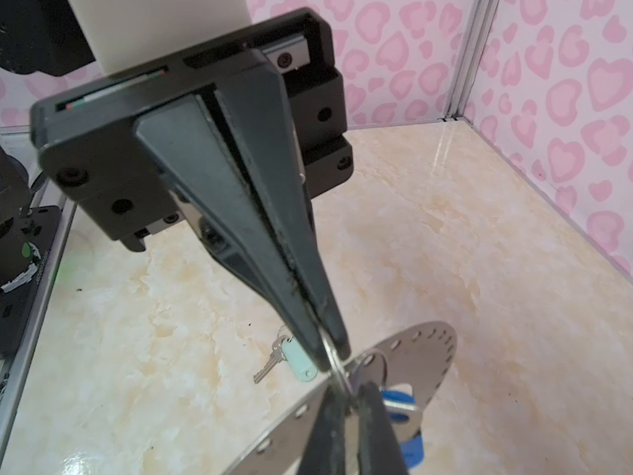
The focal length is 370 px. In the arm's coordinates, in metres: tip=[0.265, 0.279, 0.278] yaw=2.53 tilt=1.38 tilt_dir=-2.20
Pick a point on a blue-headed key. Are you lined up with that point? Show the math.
Blue-headed key: at (402, 409)
Spot straight below the gripper: (352, 404)
Error right in the image ≈ 0.019 m
Error up in the image ≈ 0.011 m
Image right, in the arm's axes = (cos(yaw), sin(yaw)) = (cos(2.53), sin(2.53)) = (-0.819, 0.574)
Image up, in the arm's axes = (-sin(yaw), cos(yaw)) = (-0.574, -0.819)
Move = error right * image right + error up * image up = 0.019 * (-0.819, 0.574) + 0.011 * (-0.574, -0.819) = (-0.022, 0.002) m
New position = tip + move = (0.265, 0.279) + (-0.022, 0.002) = (0.243, 0.281) m
Length of the move = sqrt((-0.022)^2 + 0.002^2) = 0.022 m
Lined up (within 0.02 m)? 0.022 >= 0.02, so no
